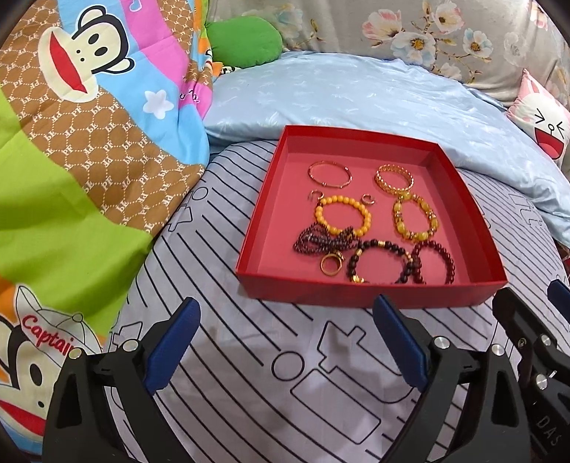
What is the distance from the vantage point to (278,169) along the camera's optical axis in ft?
0.904

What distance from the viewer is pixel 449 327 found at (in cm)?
15.7

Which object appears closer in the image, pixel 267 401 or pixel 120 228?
pixel 267 401

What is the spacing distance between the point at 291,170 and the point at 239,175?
0.075m

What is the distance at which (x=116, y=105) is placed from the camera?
223mm

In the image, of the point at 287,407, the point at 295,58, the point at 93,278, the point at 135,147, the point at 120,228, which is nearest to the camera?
the point at 287,407

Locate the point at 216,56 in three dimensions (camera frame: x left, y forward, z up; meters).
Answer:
(0.255, 0.631, 0.648)

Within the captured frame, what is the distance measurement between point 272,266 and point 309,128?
20.8cm

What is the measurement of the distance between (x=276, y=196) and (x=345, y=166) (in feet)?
0.381

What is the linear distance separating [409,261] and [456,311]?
74 mm

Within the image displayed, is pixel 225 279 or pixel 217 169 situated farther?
pixel 217 169

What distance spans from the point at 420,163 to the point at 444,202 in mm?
85

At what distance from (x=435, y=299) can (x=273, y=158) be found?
0.718 feet

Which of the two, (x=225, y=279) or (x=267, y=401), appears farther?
(x=225, y=279)

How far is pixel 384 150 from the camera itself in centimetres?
30.4

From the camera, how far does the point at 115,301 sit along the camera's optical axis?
0.200 meters

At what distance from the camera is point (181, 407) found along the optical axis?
0.429 feet

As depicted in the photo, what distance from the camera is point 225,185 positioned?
29.9cm

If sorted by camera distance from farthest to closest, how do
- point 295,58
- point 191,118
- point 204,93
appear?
point 295,58 > point 204,93 > point 191,118

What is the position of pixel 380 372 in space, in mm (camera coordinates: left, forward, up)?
(-77, 145, -113)

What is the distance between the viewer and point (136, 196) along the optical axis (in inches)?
10.15

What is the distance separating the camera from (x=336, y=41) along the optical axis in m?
0.739

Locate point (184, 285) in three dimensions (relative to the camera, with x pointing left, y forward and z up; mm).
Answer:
(99, 205, -54)
